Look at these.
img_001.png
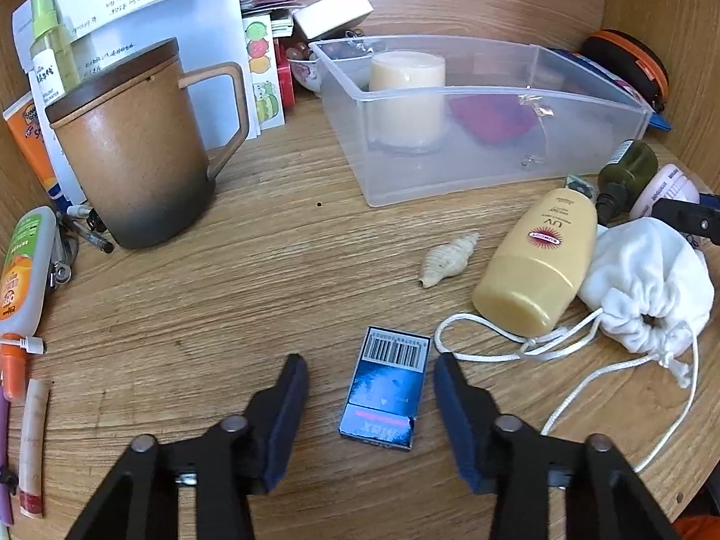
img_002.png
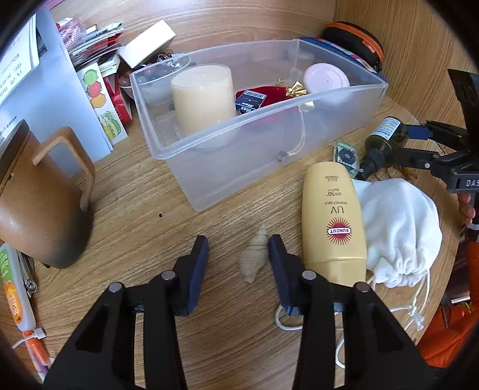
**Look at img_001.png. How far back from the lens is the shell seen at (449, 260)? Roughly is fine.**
The shell seen at (449, 260) sits about 15 centimetres away.

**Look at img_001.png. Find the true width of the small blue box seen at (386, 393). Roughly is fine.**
roughly 3 centimetres

